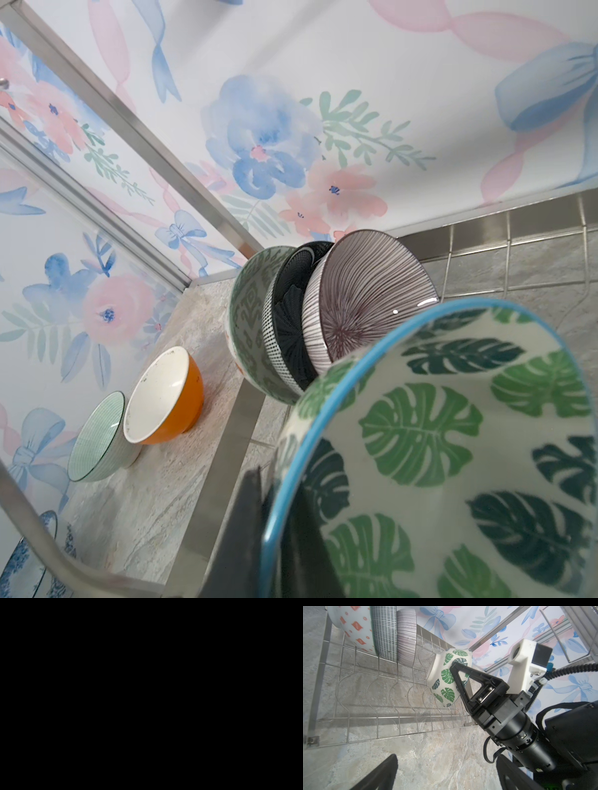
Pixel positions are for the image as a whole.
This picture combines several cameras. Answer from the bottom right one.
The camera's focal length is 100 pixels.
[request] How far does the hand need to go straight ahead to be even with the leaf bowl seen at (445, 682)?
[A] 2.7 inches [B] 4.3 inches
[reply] B
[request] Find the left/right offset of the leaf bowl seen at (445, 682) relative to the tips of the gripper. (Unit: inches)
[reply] left 0.1 inches
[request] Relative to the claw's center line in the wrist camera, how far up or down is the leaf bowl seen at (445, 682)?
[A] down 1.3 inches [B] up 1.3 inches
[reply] B
